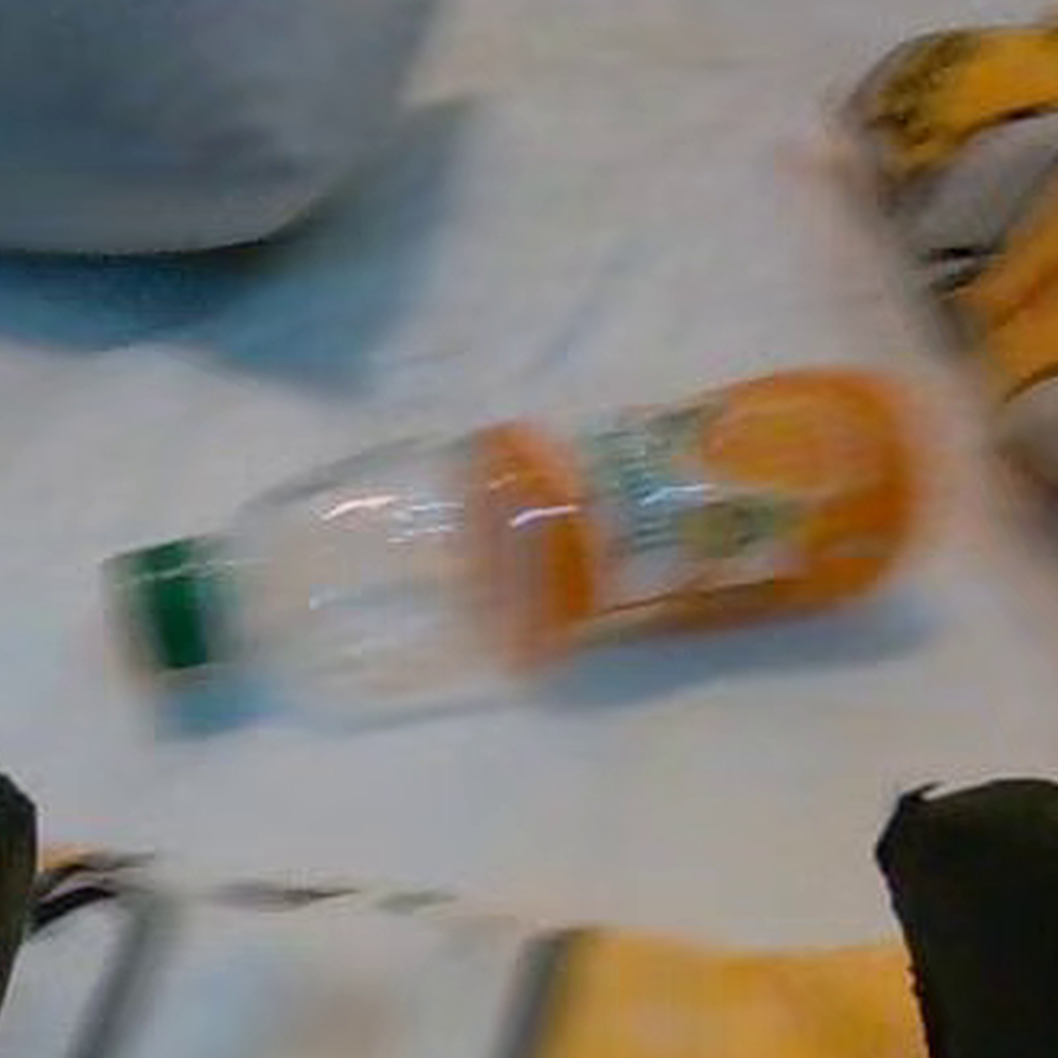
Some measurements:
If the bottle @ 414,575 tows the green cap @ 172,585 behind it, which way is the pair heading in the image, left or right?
right

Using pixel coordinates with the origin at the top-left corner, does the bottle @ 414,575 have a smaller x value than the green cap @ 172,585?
no

